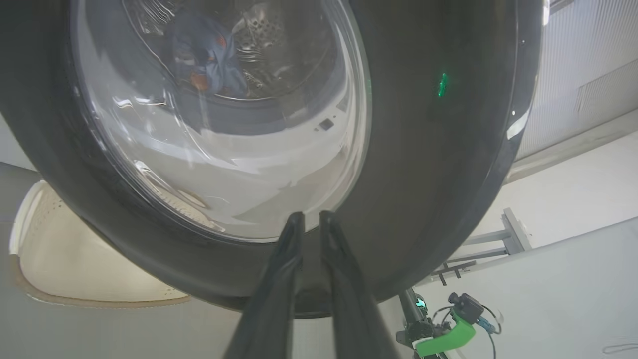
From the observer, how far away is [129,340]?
0.41 metres

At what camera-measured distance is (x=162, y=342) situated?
17.66 inches

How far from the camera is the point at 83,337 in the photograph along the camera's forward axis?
0.37 metres

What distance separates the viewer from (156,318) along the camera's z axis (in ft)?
1.51

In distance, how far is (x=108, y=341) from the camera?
0.39 meters

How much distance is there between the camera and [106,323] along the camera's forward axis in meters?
0.40

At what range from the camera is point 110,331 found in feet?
1.31
